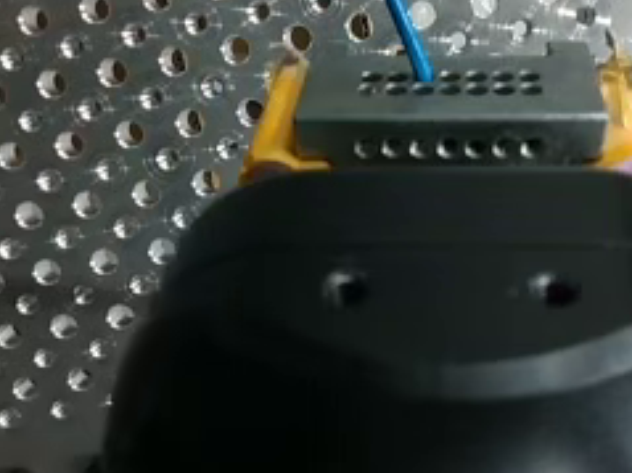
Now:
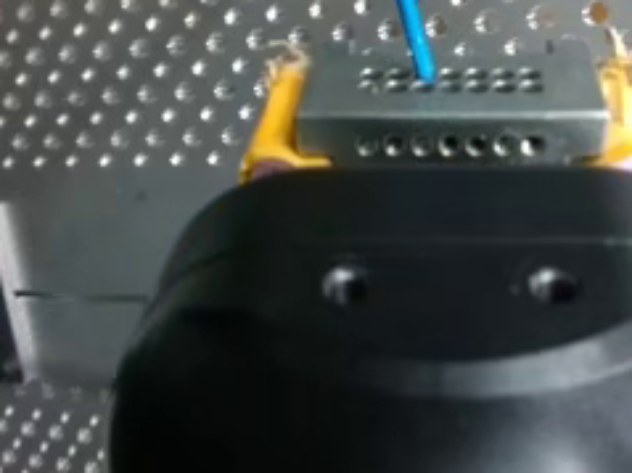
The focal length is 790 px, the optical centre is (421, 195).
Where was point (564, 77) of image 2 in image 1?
moved
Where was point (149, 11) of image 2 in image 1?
out of view
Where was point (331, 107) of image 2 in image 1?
moved
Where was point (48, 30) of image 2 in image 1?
out of view
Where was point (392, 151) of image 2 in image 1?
moved
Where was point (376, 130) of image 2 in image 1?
moved
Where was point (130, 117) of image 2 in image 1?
out of view
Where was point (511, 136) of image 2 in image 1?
moved
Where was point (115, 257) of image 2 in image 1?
out of view
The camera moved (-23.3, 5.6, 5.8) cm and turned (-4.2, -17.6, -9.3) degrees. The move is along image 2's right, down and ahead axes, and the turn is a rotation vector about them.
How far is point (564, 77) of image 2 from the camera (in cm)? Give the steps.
Match in image 1: it moved, so can't triangulate
Depth by eye ≈ 12.6 cm
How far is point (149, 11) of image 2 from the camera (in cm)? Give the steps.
Match in image 1: out of view, so can't triangulate
Depth by eye ≈ 34.6 cm
